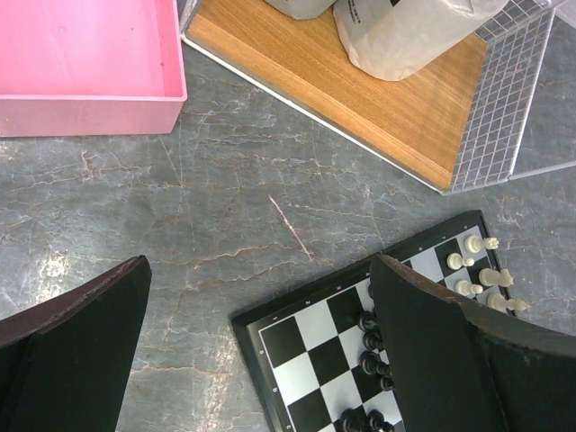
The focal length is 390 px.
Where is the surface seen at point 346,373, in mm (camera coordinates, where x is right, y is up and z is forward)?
(49, -133, 330)

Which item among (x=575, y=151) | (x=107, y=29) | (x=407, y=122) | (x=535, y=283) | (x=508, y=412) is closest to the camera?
(x=508, y=412)

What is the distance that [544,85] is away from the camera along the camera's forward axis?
1.671 feet

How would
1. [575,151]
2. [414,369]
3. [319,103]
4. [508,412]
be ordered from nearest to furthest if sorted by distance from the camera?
[508,412], [414,369], [319,103], [575,151]

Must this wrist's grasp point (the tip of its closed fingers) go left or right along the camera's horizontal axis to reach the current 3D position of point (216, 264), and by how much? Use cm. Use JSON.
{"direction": "left", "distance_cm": 4.7}

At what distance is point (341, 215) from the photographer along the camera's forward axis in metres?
0.365

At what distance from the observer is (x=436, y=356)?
9.5 centimetres

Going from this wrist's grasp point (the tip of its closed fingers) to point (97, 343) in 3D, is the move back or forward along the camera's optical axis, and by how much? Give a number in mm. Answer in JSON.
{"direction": "back", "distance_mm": 51}

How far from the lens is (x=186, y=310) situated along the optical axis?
0.298 meters

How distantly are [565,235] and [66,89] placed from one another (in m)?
0.560

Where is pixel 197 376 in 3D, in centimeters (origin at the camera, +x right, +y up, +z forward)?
(-7.0, -12.4, 29.6)

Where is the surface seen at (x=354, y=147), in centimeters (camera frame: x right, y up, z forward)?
(6.3, 6.6, 38.0)

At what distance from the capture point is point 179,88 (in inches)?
9.67

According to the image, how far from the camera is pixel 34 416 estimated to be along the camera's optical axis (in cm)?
7.0

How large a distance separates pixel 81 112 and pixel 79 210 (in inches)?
2.95

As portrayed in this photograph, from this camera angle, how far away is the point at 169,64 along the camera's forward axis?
0.275 meters

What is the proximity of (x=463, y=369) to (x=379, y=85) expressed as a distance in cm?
34.5

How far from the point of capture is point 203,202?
1.027ft

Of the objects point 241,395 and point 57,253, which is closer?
point 57,253

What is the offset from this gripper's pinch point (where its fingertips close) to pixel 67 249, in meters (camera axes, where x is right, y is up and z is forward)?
(-0.147, -0.005, 0.120)

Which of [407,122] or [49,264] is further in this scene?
[407,122]

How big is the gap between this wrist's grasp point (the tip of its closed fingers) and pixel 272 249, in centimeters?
18.5

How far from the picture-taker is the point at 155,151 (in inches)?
11.87

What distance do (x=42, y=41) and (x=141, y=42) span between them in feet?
0.232

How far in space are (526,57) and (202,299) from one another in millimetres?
385

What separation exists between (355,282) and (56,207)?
0.246 m

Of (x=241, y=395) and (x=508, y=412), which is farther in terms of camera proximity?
(x=241, y=395)
